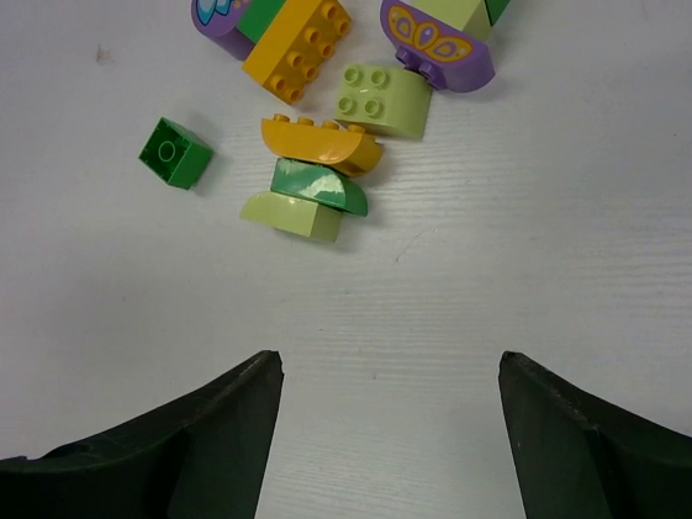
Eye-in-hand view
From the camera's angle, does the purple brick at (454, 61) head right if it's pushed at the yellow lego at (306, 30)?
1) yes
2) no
2) no
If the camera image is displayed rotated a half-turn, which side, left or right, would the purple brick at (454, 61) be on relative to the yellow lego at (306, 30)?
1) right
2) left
2) left
